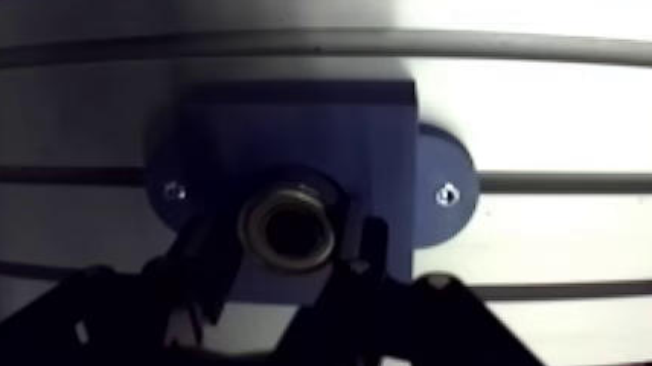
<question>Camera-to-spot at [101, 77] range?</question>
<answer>That's 19.9 cm.</answer>
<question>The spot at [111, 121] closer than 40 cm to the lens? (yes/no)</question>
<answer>Yes</answer>
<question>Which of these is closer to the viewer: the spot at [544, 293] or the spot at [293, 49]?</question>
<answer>Going with the spot at [293, 49].</answer>
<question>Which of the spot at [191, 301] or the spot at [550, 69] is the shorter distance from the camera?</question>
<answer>That would be the spot at [191, 301].</answer>
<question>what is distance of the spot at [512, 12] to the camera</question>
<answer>Close to 17.4 cm.</answer>
